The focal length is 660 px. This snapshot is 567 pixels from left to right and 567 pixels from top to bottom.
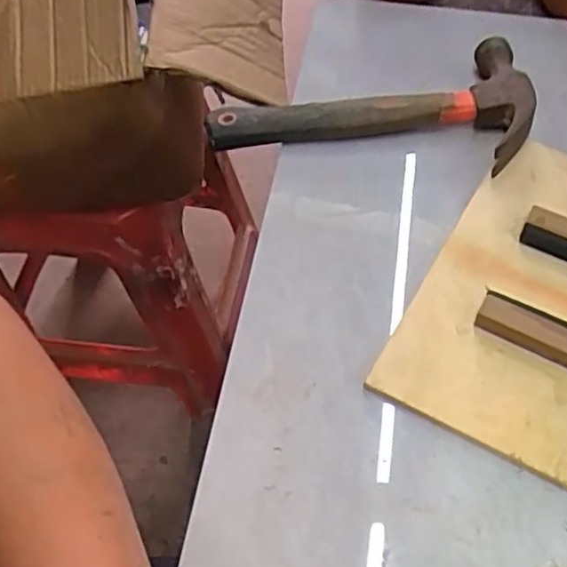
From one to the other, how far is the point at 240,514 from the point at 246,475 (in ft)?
0.073

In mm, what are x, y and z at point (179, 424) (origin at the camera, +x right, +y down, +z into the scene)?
(-174, 243, 1152)

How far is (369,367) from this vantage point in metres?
0.410

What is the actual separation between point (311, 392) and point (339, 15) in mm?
358

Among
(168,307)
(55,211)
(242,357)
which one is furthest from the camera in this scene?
(168,307)

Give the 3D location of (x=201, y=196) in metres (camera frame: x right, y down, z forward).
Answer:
(-0.148, -0.158, 1.268)

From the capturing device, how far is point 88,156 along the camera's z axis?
2.427ft

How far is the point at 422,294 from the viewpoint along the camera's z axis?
0.425 m

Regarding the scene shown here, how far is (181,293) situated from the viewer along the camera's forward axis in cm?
94.1

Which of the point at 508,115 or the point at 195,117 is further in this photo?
the point at 195,117

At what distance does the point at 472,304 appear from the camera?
0.423 m

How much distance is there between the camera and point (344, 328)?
0.429 metres

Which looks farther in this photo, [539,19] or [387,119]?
[539,19]

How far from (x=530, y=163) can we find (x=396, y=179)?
100 millimetres

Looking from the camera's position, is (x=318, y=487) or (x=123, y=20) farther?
(x=123, y=20)

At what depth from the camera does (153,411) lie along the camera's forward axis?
45.05 inches

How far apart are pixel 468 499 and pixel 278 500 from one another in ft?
0.354

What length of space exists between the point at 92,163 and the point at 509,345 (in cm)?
51.4

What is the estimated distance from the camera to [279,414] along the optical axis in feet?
1.308

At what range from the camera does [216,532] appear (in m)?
0.358

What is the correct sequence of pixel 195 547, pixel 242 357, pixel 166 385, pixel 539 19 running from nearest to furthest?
pixel 195 547
pixel 242 357
pixel 539 19
pixel 166 385

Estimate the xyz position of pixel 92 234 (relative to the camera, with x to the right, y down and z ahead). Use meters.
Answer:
(-0.230, -0.058, 0.852)

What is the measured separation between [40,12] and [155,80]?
0.121 metres
